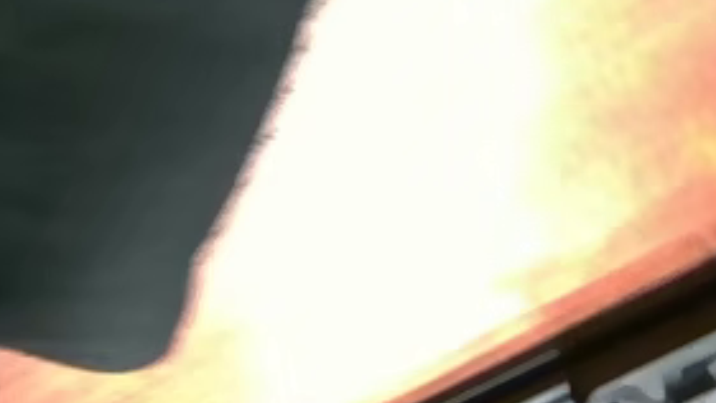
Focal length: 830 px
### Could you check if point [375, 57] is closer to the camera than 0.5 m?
yes

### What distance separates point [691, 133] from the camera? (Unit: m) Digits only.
0.271

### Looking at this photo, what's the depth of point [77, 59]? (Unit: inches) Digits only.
6.8

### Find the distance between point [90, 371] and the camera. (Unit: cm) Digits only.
25.1

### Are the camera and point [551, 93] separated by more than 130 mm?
yes

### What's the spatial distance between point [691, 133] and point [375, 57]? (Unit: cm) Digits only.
11.8

